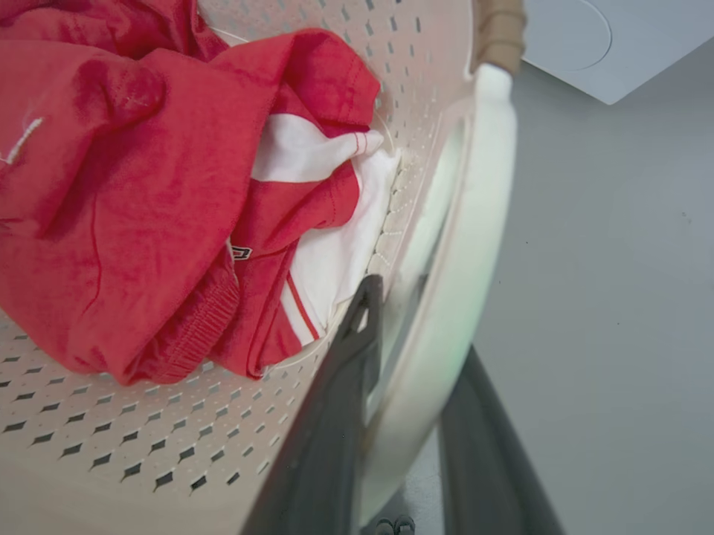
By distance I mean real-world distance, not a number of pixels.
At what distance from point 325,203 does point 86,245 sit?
0.400 ft

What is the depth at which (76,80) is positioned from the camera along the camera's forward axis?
17.2 centimetres

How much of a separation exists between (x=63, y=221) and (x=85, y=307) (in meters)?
0.04

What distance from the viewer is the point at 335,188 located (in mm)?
222

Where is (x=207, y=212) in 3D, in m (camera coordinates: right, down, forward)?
(-0.072, -0.027, 0.184)

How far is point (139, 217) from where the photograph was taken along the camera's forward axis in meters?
0.19

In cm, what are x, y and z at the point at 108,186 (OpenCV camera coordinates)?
(-12.4, -4.1, 19.4)

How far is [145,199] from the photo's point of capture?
0.19 metres

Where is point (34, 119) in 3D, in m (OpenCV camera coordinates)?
(-0.143, -0.066, 0.171)

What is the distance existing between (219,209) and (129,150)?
0.06 meters

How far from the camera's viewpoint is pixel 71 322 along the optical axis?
188mm

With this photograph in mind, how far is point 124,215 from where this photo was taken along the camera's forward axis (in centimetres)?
19.2

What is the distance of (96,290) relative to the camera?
0.628 feet

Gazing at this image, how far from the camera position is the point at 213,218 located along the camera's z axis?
18.3 centimetres

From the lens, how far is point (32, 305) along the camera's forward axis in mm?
190
